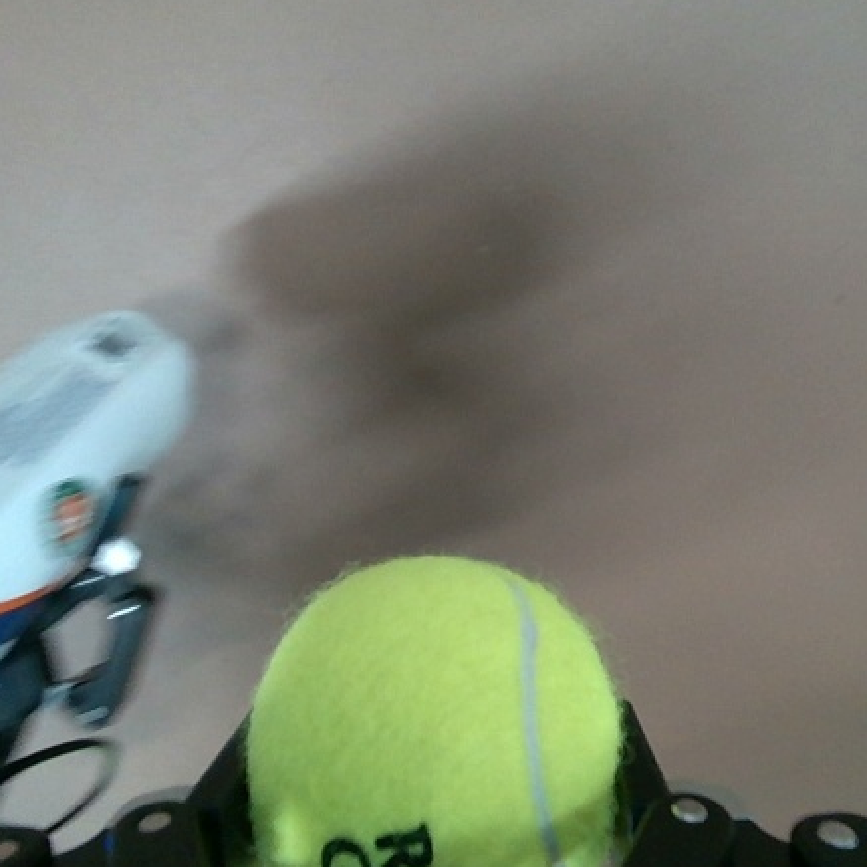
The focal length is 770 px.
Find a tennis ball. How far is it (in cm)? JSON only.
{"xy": [433, 744], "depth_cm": 10.4}
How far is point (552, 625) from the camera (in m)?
0.122
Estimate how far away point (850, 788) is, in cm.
55.0
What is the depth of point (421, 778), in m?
0.102
